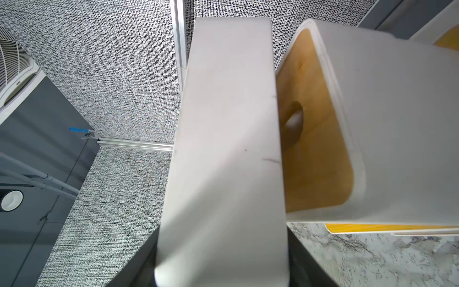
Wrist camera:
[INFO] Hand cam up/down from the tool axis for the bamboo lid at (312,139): up
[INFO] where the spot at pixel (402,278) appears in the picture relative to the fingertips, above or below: below
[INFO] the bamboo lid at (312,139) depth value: 9.4 centimeters
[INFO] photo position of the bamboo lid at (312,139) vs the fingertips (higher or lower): higher
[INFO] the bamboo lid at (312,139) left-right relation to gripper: right
